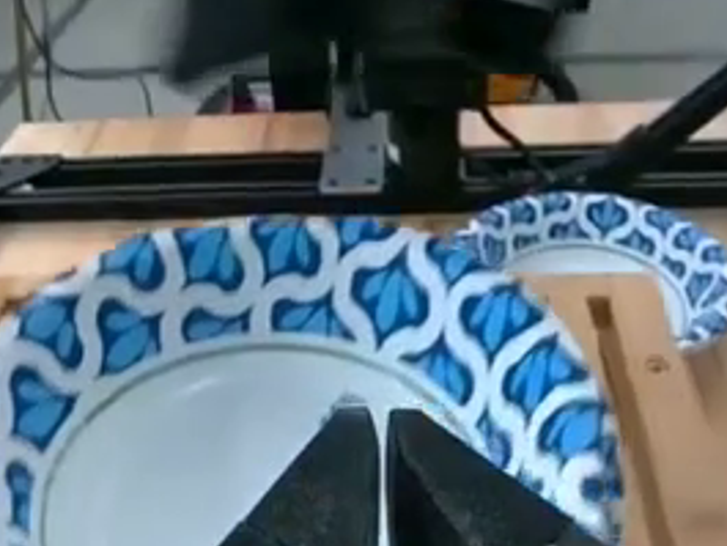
> What distance is there between the surface at (56, 4) and the surface at (80, 366) (cm)? Leave out the unit.
352.2
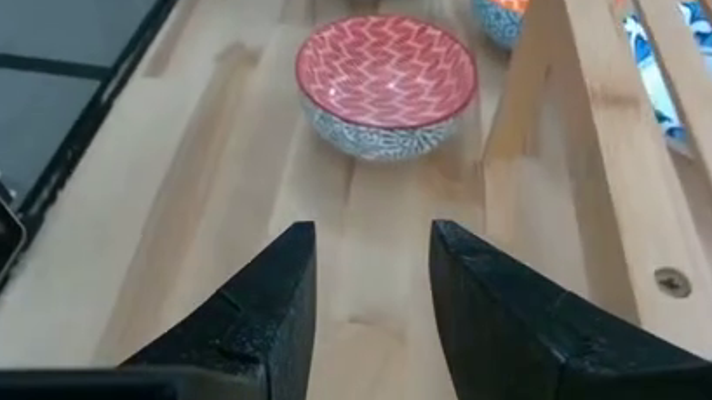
> What distance is there between the surface at (510, 341) and the surface at (500, 305) (cm)? Leave out the unit.
0.5
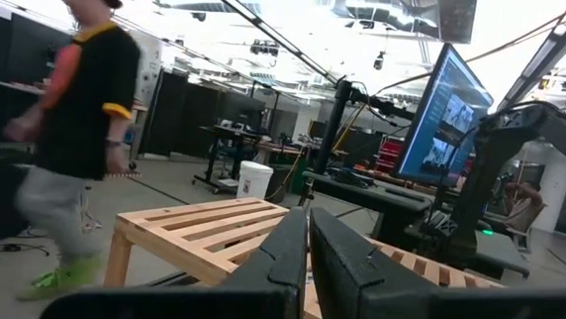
> What distance is there between the surface at (252, 111) and the surface at (201, 58) (cm)? Leave out the unit.
127.2
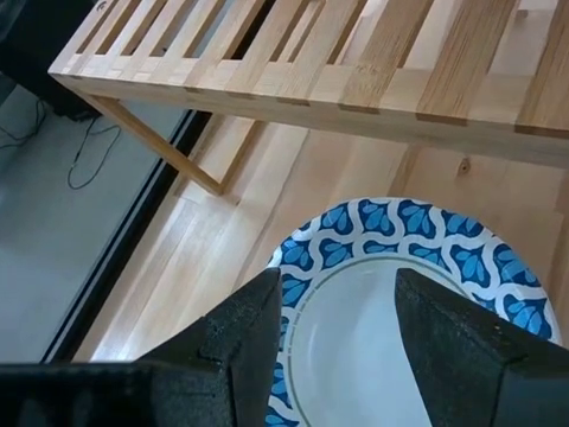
> What distance is there between the surface at (305, 197) and the surface at (422, 259) (cm)? Leave out the unit.
11.8
